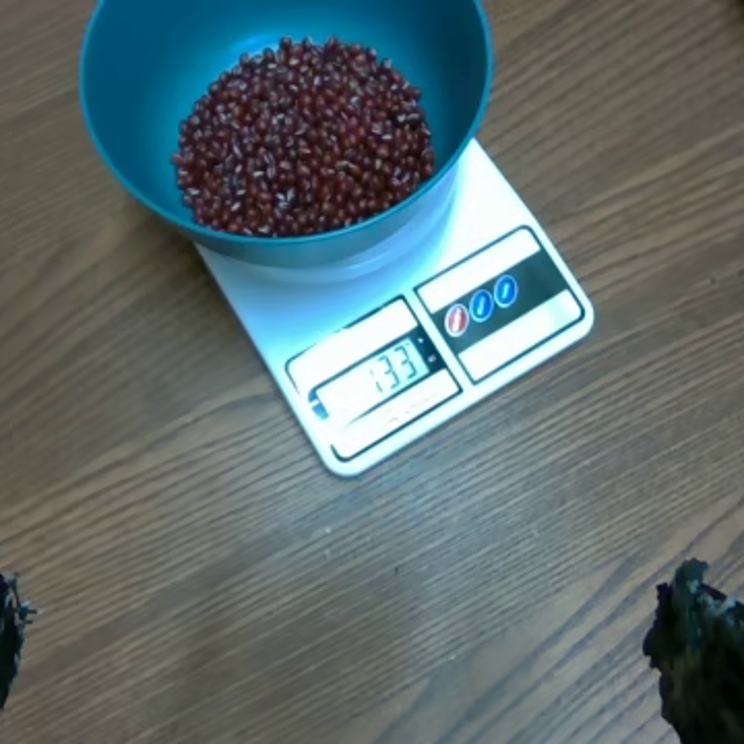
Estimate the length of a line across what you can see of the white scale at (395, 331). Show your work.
Actual span ≈ 15.2 cm
Edges: (268, 368), (529, 212)
Span in pixels = √((529 − 268)² + (368 − 212)²) = 304 px
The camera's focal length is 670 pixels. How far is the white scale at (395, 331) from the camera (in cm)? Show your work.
Depth = focal length × actual span / span in pixels = 670 × 15.2 / 304 = 33.5 cm
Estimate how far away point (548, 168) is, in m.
0.37
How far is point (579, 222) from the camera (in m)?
0.36
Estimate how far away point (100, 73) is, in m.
0.28
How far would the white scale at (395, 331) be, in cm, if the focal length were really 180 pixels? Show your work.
Depth = focal length × actual span / span in pixels = 180 × 15.2 / 304 = 9.0 cm
